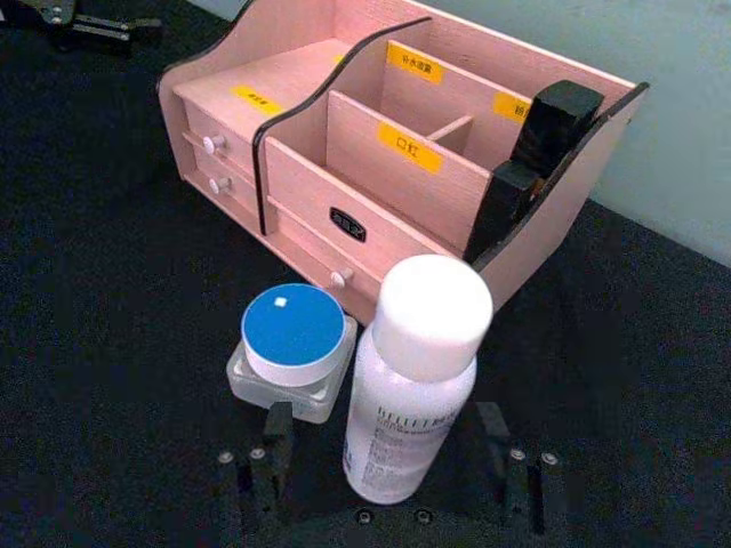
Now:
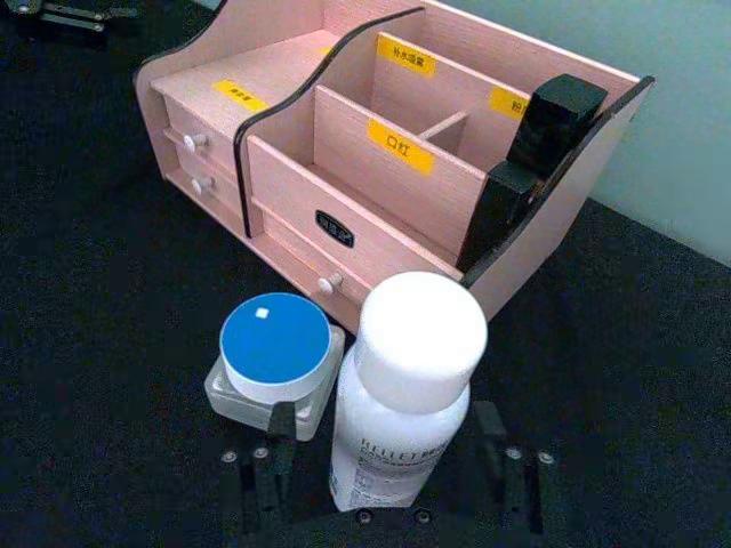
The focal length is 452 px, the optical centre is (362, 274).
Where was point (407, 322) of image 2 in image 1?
[421, 297]
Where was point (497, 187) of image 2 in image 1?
[501, 185]
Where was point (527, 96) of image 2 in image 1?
[528, 100]
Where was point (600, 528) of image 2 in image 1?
[599, 506]
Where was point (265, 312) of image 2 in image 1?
[283, 301]
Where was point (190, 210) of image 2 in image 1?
[207, 209]
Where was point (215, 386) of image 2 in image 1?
[236, 370]
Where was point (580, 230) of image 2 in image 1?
[581, 229]
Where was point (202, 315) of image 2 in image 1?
[221, 307]
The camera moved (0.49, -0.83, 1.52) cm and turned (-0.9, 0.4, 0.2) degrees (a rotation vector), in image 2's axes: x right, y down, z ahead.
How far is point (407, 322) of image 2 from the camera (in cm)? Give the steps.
In image 1: (421, 297)
Lens distortion: small
With the camera's turn undone = (421, 297) rotated by (0.9, -0.4, -0.2) degrees = (418, 290)
Shift in y = 290 − 322 = -32 px
Pixels from centre = 290 − 274 = 16 px
Depth = (focal length × move down − pixels from centre × move ahead) / shift = (452 × (-0.83) − 16 × 1.52) / (-32) = (-375.16 − 24.32) / (-32) = -399.48 / (-32) = 12.5 cm
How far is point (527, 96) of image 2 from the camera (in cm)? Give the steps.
In image 1: (528, 100)
Lens distortion: small
With the camera's turn undone = (528, 100) rotated by (0.9, -0.4, -0.2) degrees = (525, 92)
Shift in y = 92 − 96 = -4 px, too small to triangulate
Estimated depth ≈ 26.2 cm
